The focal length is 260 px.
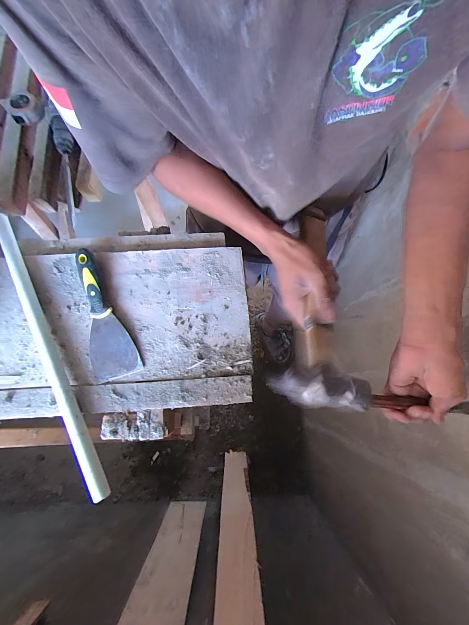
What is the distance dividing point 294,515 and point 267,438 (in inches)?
12.41

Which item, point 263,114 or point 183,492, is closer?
point 263,114

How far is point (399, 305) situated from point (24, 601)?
1272 millimetres

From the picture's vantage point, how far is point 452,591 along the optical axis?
0.419 metres

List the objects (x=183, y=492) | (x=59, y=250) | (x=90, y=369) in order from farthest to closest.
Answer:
(x=183, y=492)
(x=59, y=250)
(x=90, y=369)

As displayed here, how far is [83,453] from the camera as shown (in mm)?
327

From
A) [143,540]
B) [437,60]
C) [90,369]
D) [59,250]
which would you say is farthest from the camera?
[143,540]

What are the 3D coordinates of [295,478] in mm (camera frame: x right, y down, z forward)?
(266, 727, 1139)

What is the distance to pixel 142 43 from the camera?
190 mm

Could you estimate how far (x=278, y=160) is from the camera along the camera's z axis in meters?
0.258

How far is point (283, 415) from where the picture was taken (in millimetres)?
1329

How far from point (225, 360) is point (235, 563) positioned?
0.587m

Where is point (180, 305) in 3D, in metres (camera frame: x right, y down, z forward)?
(-0.083, -0.010, 0.402)

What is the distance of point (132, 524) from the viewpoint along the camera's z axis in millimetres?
1049

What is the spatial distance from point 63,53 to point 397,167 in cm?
58.4

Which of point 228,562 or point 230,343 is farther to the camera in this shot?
point 228,562

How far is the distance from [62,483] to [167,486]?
0.506 m

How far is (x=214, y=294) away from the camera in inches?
16.01

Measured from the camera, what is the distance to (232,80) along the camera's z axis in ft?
0.644

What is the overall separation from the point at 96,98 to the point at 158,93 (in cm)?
7.3

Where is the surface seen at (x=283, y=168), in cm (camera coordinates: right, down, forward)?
(5.0, -14.7, 26.5)

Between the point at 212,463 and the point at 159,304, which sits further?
the point at 212,463

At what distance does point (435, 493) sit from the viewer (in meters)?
0.448
